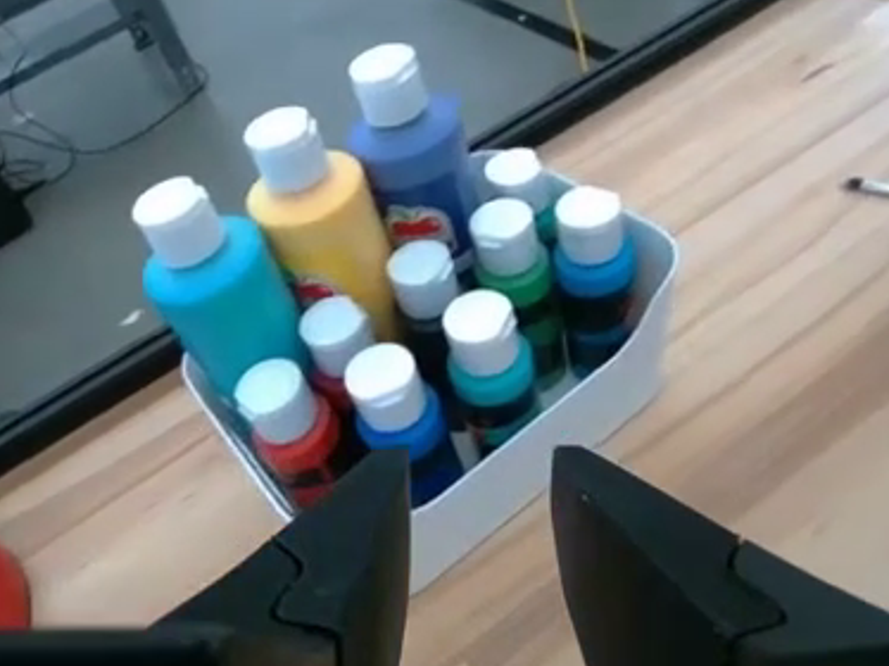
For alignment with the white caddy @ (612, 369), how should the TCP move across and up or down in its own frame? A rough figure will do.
7 cm to the right; 6 cm down.

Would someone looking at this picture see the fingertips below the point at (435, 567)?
No.

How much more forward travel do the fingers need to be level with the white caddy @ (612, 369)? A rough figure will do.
Approximately 20 cm.

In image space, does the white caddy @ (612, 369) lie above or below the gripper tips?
Above.

